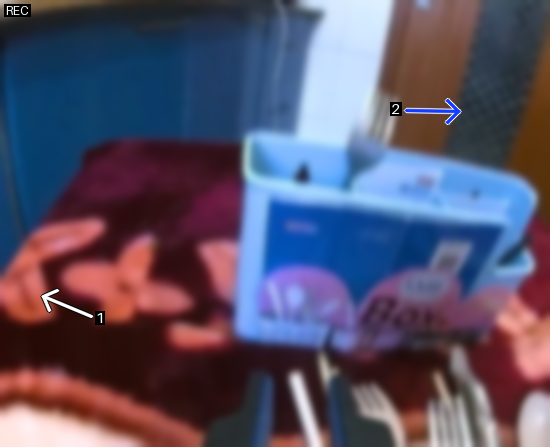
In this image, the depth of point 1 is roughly 27.0 centimeters.
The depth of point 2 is 134.9 centimeters.
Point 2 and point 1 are 144.6 centimeters apart.
